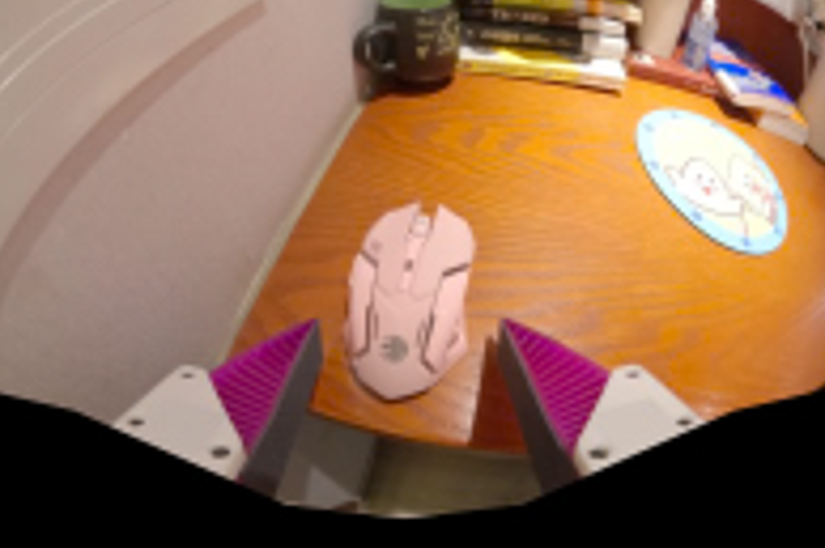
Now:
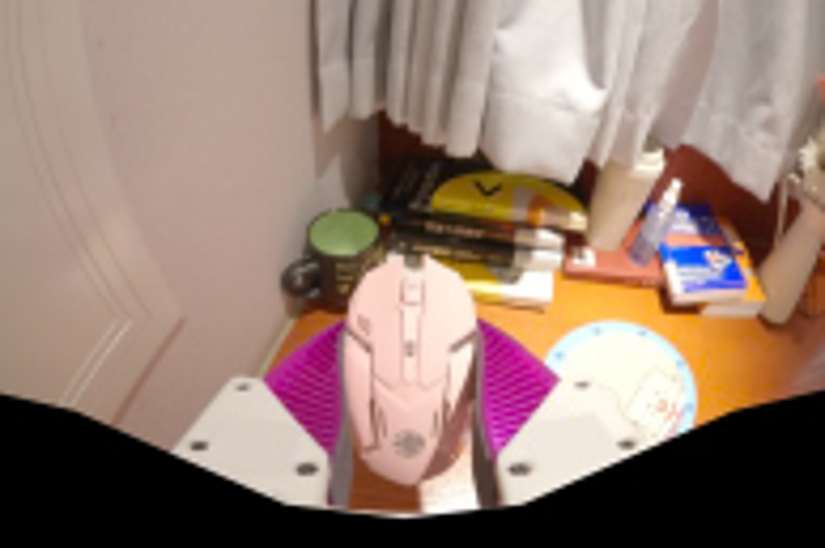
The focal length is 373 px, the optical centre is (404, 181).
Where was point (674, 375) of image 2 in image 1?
[754, 165]
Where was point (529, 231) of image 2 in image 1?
[592, 18]
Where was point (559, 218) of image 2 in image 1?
[616, 10]
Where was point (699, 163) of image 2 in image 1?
[725, 0]
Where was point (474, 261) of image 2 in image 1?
[543, 45]
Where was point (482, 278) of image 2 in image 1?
[555, 59]
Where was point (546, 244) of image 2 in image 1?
[610, 30]
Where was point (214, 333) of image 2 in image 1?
[291, 56]
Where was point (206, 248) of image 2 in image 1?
out of view
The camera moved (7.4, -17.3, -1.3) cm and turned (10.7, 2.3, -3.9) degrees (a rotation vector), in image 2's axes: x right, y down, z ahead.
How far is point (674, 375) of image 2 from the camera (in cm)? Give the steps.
Same point in image 1: (754, 165)
Lens distortion: too large to triangulate
Depth by eye ≈ 31.0 cm
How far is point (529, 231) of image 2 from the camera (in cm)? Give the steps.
Same point in image 1: (592, 18)
Lens distortion: too large to triangulate
Depth by eye ≈ 44.0 cm
